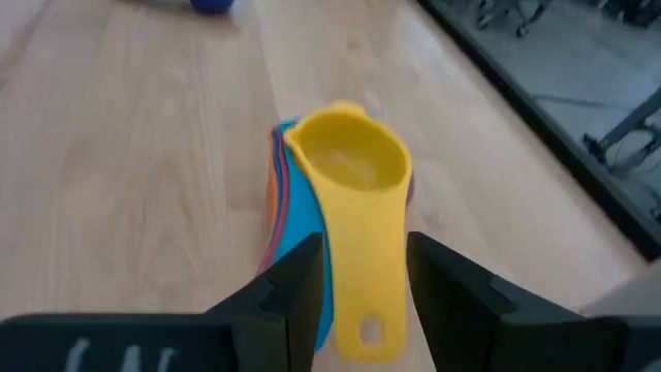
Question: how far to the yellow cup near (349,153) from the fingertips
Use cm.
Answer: 10

